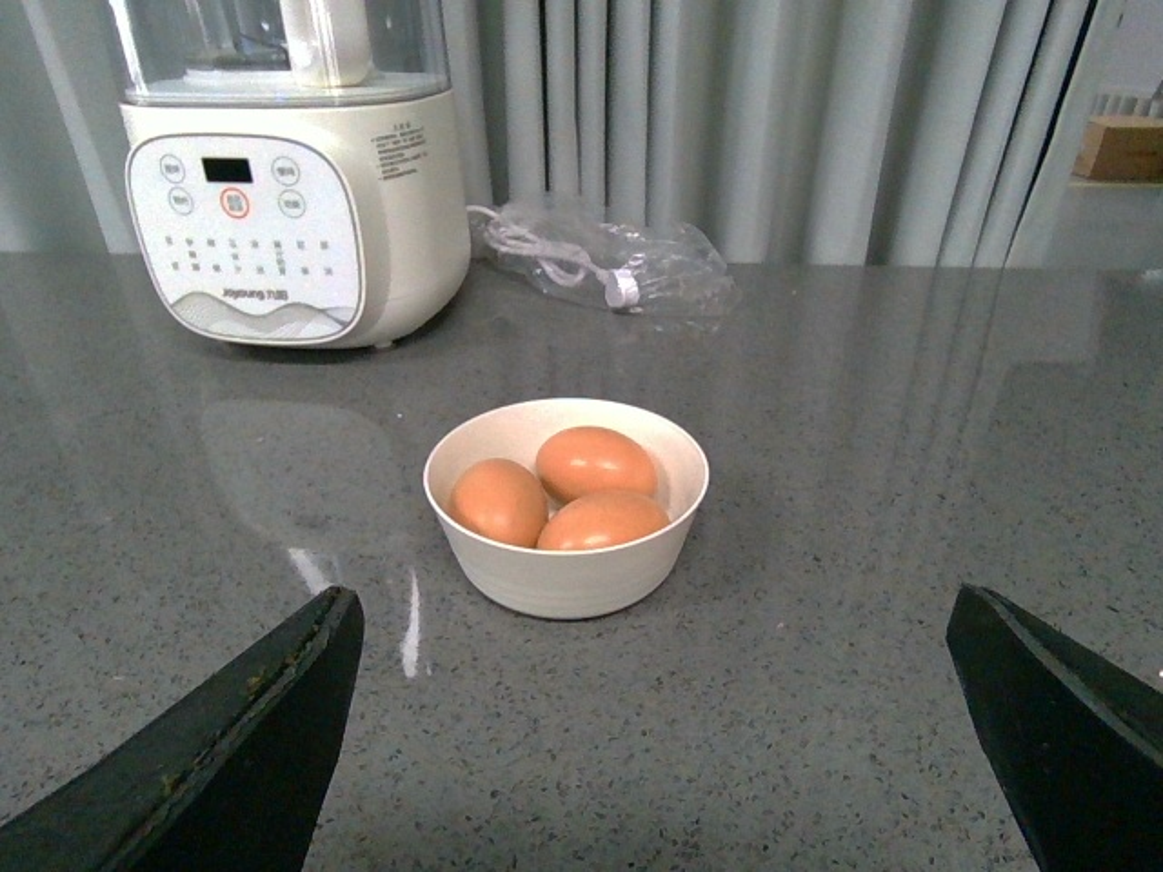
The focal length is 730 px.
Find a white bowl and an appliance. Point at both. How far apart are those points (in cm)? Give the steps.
White bowl: pixel (567, 585), depth ~ 26.9 cm
Appliance: pixel (297, 189), depth ~ 43.4 cm
Offset in the image plane ~ 26.5 cm
Depth offset = 43.4 - 26.9 = 16.5 cm
Straight-line distance = sqrt(offset in the image plane**2 + depth offset**2) = sqrt(26.5**2 + 16.5**2) = 31.2 cm
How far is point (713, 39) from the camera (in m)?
0.632
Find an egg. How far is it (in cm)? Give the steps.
Position in the image: (498, 500)
Edges: (456, 479), (546, 520)
Apparent span = sqrt((546 - 456)**2 + (520 - 479)**2) = 99 px
Real span ~ 4.3 cm
Depth = focal length * real span / apparent span = 730 * 4.3 / 99 = 31.7 cm
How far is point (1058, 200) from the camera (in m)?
0.675
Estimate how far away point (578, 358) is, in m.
0.519
